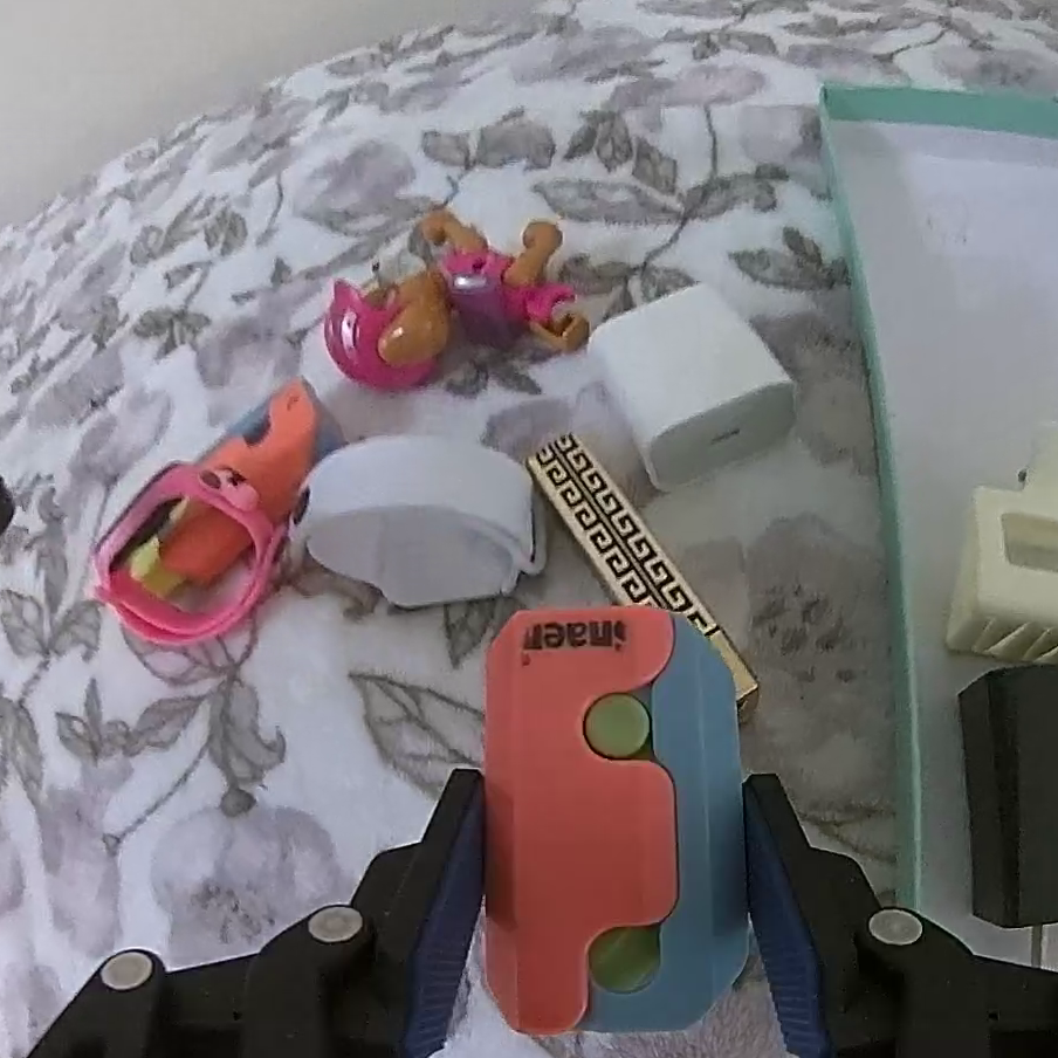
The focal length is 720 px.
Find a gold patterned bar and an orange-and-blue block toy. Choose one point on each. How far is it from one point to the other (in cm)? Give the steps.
Gold patterned bar: at (630, 549), depth: about 16.4 cm
Orange-and-blue block toy: at (612, 818), depth: about 10.7 cm
Offset across the image: about 4.5 cm
Depth offset = 16.4 - 10.7 = 5.7 cm
Total distance = sqrt(offset across the image^2 + depth offset^2) = sqrt(4.5^2 + 5.7^2) = 7.3 cm
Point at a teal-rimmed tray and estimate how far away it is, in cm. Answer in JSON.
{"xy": [933, 448], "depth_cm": 17.5}
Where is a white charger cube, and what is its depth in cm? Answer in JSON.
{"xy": [694, 385], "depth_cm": 17.0}
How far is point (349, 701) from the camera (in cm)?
18.9
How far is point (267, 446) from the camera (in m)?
0.202
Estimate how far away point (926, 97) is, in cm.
19.5
